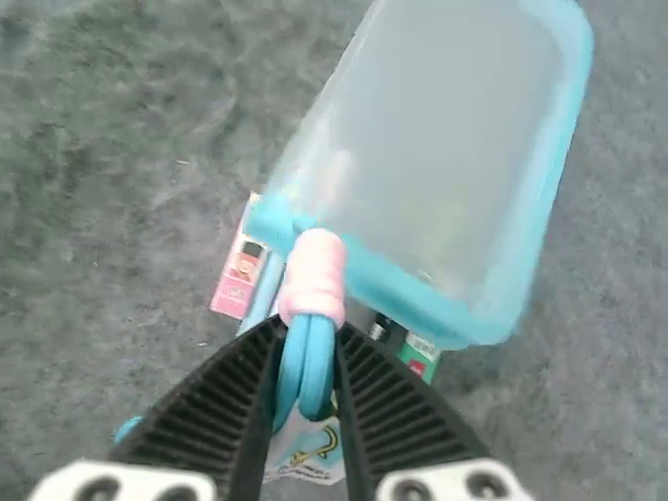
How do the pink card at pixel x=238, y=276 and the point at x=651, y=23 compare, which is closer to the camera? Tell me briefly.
It looks like the pink card at pixel x=238, y=276 is nearer.
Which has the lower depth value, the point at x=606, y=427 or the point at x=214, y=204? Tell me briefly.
the point at x=214, y=204
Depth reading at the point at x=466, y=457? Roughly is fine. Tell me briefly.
Looks like 8 cm.
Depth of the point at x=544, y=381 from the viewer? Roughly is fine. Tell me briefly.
27 cm, roughly.
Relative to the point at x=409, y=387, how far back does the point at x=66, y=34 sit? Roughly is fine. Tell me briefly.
13 cm.
